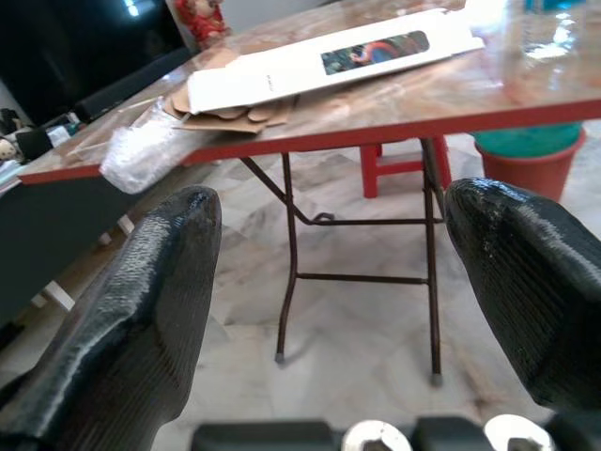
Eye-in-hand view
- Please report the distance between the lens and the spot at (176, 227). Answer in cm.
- The camera is 7.0 cm from the spot at (176, 227).
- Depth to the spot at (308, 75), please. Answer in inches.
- Depth: 17.8 in.
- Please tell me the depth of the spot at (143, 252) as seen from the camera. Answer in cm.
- 6.3 cm or so.
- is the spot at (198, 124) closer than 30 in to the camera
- Yes.
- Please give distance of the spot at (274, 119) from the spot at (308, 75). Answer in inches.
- It comes to 2.6 in.
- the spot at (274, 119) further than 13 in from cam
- Yes.
